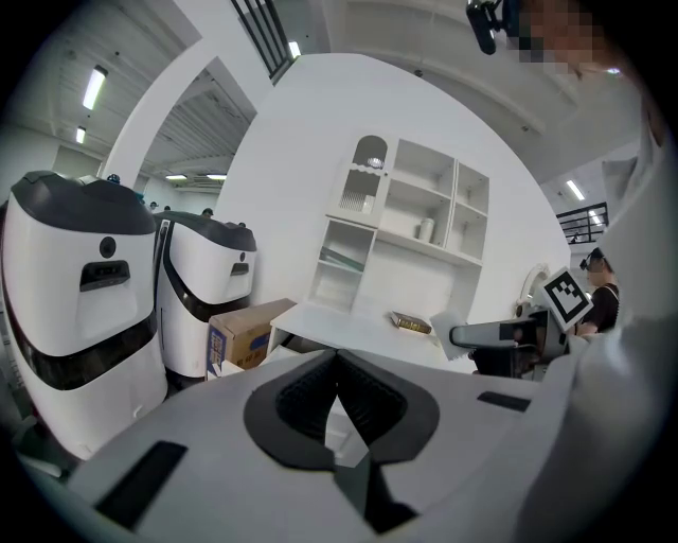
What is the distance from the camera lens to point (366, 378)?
0.07 m

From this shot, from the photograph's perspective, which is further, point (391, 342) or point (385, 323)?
point (385, 323)

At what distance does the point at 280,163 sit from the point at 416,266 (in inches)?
52.60

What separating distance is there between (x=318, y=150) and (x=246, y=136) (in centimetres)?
85.2

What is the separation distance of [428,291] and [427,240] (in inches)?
14.26

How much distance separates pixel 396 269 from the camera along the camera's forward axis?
105.5 centimetres

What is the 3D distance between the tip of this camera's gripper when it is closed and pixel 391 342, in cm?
63.9

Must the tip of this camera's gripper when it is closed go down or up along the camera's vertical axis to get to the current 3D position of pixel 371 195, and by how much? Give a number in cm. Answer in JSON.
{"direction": "up", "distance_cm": 47.5}

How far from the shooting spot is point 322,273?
1108 millimetres

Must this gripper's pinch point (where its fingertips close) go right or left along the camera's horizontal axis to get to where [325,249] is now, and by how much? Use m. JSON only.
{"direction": "left", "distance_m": 0.069}

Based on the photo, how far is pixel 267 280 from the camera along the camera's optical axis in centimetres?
114.4

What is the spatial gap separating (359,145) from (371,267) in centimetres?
78.8

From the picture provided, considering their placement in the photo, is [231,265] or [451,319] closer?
[451,319]

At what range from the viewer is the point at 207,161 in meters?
2.52

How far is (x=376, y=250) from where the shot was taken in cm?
106.6

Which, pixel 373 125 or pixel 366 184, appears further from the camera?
pixel 373 125

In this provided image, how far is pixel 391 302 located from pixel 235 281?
98.1cm

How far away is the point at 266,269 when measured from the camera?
3.754 ft

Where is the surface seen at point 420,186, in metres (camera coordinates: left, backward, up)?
(-0.484, -0.806, 0.504)

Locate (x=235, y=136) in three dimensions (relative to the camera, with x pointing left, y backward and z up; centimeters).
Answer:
(162.0, -183.0, 217.8)

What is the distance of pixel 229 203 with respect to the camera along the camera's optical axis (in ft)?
3.89

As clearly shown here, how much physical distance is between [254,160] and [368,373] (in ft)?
5.52

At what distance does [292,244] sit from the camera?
111.8 cm

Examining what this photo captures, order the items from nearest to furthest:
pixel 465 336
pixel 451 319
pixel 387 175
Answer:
pixel 465 336, pixel 451 319, pixel 387 175

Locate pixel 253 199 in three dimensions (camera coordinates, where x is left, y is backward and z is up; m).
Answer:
(0.681, -1.155, 0.593)

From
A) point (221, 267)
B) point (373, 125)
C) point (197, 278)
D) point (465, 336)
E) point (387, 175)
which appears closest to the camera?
point (465, 336)

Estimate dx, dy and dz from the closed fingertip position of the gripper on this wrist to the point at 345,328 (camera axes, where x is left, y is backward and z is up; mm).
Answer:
(-30, -562, -190)
